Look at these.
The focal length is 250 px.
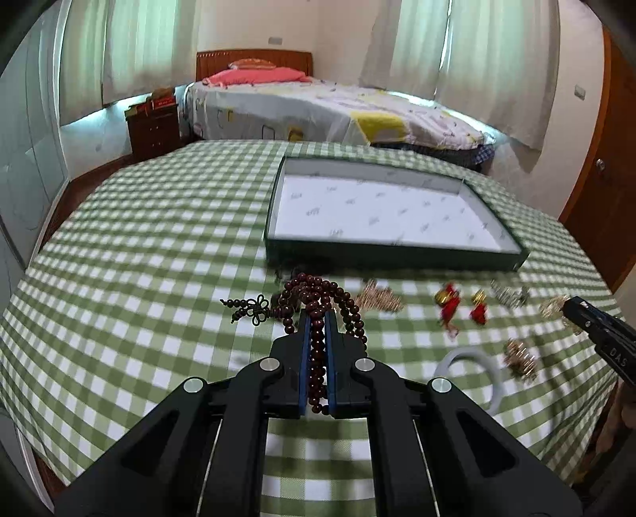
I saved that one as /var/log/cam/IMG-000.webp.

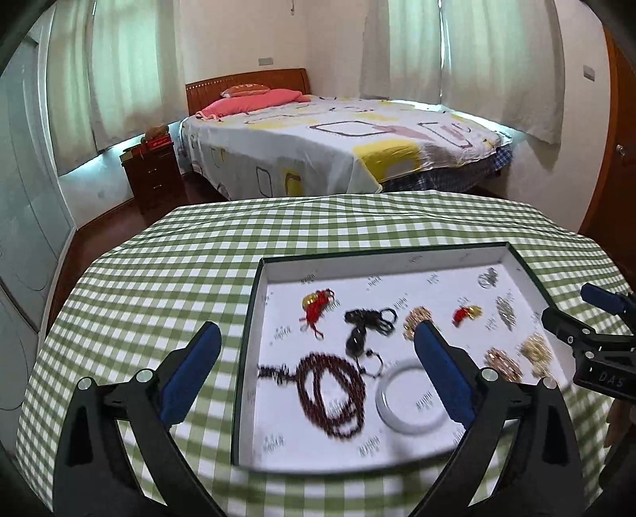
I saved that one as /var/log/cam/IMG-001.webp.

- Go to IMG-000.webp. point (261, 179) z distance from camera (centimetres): 37
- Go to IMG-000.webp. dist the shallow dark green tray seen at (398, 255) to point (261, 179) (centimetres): 25
